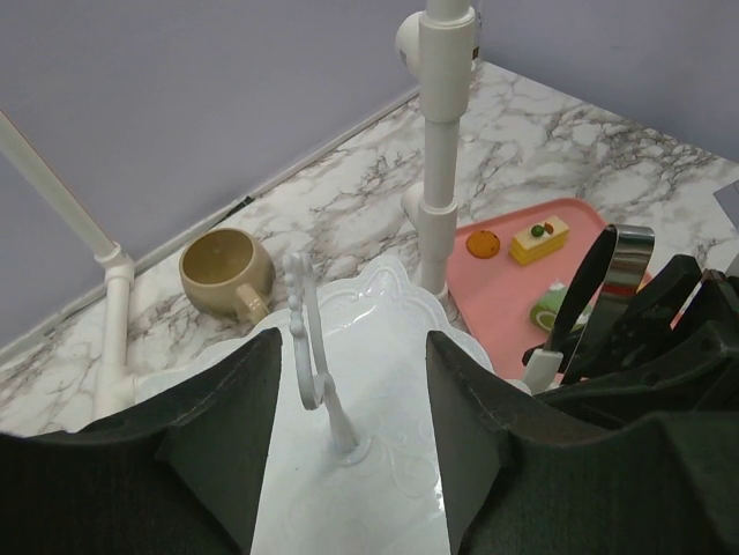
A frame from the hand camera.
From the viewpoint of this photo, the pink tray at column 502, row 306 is 52cm away.
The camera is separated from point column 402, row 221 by 62cm.
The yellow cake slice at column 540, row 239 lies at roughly 53cm from the camera.
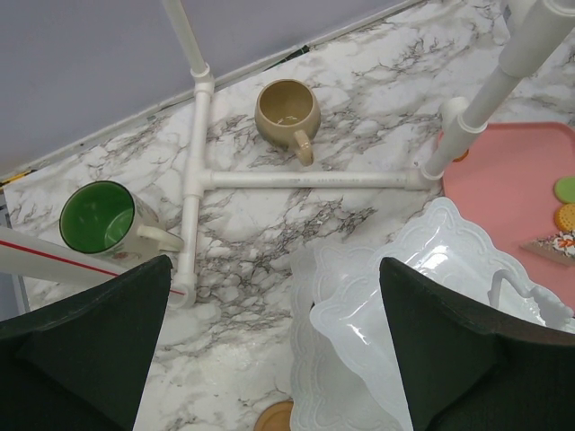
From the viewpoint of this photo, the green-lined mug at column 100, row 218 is 50cm away.
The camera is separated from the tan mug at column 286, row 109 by 56cm.
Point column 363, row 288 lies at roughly 26cm from the camera.
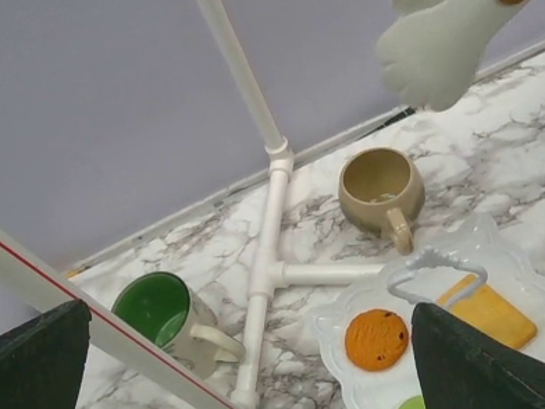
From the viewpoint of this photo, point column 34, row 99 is 64cm away.
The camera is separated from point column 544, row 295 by 33cm.
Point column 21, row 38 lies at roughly 58cm from the camera.
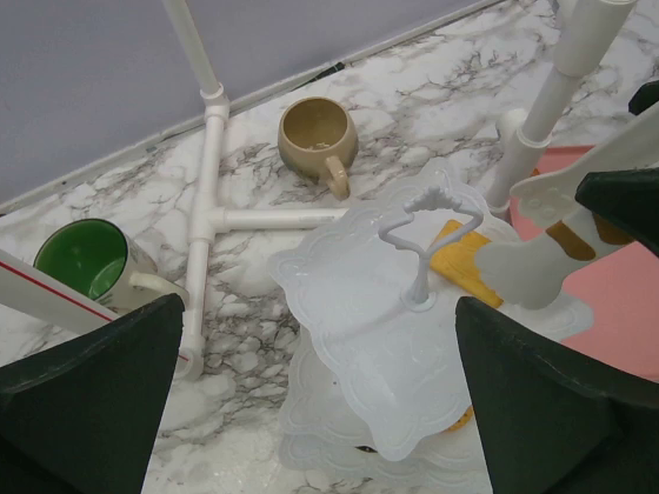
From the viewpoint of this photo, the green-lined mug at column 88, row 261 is 53cm away.
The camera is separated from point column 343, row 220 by 31cm.
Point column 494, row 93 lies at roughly 67cm from the camera.
